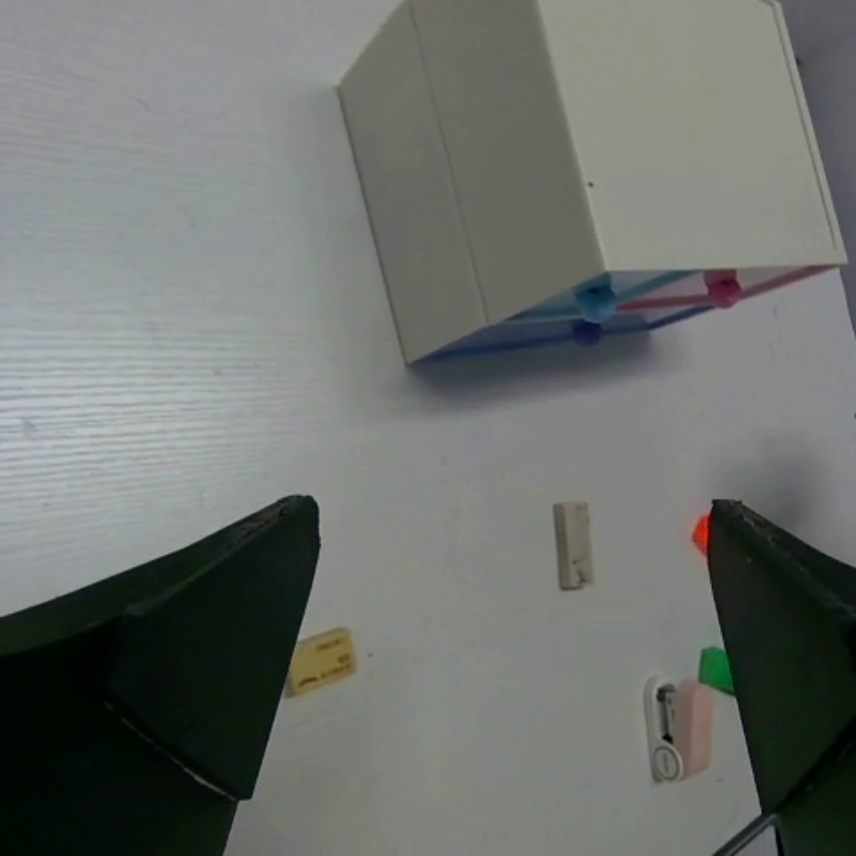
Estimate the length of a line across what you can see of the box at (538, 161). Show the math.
True span ≈ 27.7 cm
Endpoints: (366, 205), (805, 95)
Apparent span = √((805 - 366)² + (205 - 95)²) = 453 px
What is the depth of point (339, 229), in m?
0.39
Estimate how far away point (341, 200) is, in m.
0.40
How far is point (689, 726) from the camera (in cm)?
45.4
